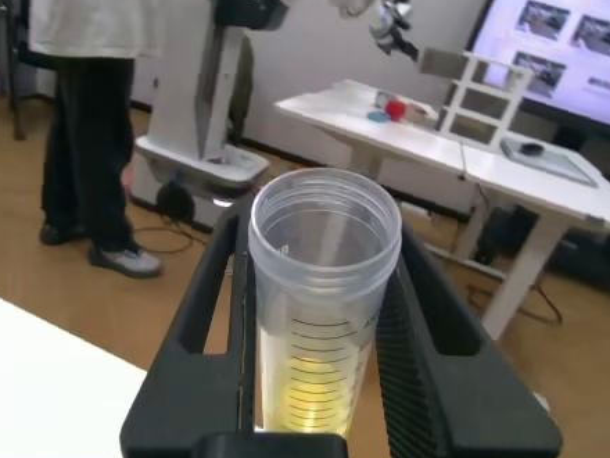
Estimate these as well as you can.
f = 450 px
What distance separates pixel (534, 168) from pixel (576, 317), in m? 1.11
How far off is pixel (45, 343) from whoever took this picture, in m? 0.36
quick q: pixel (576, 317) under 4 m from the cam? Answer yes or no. yes
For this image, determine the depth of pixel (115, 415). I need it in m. 0.32
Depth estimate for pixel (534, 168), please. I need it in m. 1.58
